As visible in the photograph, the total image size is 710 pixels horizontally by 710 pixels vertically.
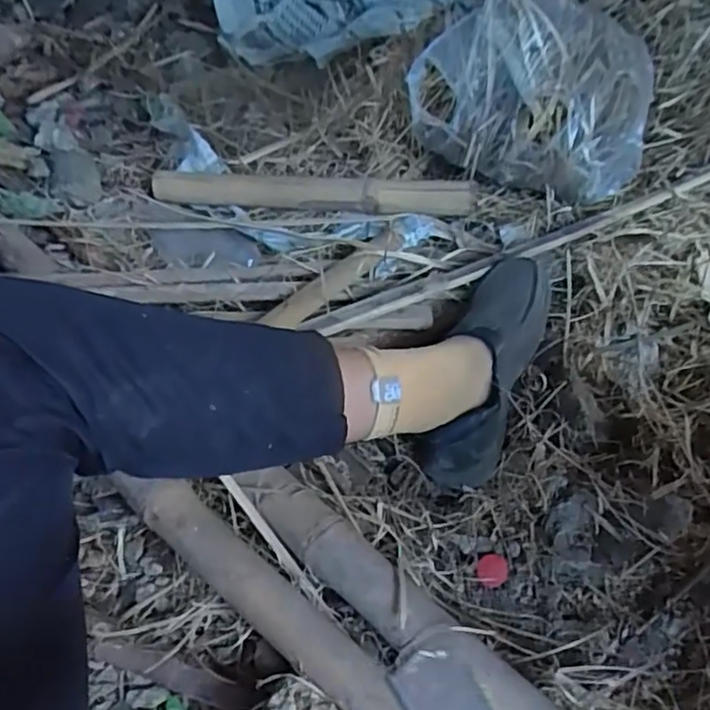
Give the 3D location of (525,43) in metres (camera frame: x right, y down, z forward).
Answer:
(0.198, -0.357, 0.767)

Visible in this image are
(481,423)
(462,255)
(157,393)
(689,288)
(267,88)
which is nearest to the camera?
(157,393)

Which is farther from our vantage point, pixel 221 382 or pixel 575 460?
pixel 575 460

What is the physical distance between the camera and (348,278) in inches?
29.75

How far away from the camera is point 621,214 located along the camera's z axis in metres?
0.786

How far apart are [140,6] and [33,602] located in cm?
138.2

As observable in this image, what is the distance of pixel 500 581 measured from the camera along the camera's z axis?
1.922 ft

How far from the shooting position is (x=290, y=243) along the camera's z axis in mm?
834

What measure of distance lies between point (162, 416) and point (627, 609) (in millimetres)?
436

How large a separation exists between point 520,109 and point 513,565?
53.5 centimetres

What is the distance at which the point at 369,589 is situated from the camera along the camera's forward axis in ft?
1.662

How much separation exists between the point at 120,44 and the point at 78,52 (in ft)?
0.253

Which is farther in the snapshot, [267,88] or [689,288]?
[267,88]

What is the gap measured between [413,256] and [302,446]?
342 mm

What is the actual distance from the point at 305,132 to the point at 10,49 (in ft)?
2.189

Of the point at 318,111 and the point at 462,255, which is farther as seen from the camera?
the point at 318,111

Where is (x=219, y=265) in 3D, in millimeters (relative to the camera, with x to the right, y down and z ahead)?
(-161, -104, 784)

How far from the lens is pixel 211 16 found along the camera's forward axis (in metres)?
1.341

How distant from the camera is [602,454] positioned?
0.625m

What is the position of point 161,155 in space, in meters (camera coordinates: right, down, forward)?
(-0.298, -0.306, 1.041)

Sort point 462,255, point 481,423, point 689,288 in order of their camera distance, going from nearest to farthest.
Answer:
point 481,423 < point 689,288 < point 462,255

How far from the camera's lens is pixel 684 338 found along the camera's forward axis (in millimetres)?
711

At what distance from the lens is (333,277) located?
75.6 centimetres
